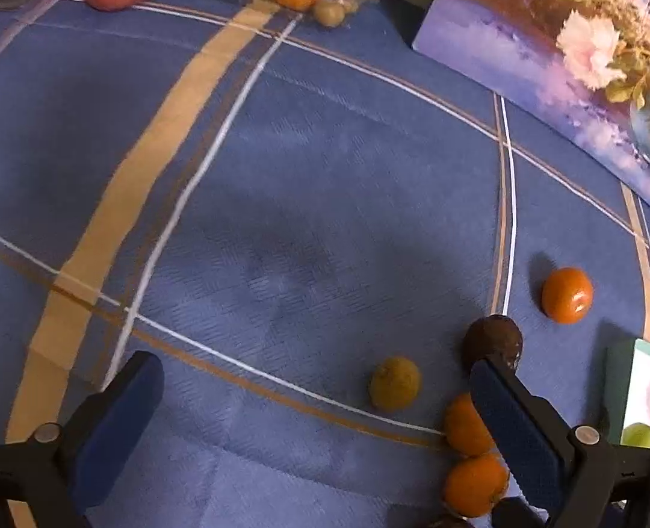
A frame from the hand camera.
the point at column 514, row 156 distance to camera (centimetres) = 26.5
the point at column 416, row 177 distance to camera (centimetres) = 22.6
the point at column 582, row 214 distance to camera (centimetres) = 26.8
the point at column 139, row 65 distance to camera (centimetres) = 20.3
